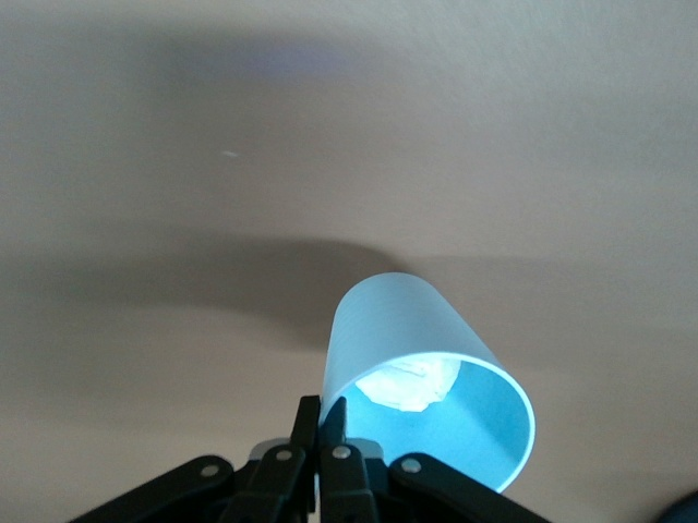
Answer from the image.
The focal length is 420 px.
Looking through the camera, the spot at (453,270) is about 232 mm away.
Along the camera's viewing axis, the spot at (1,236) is 223 mm out.
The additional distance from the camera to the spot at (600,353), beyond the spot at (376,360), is 122 mm.
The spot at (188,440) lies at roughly 303 mm from the camera.
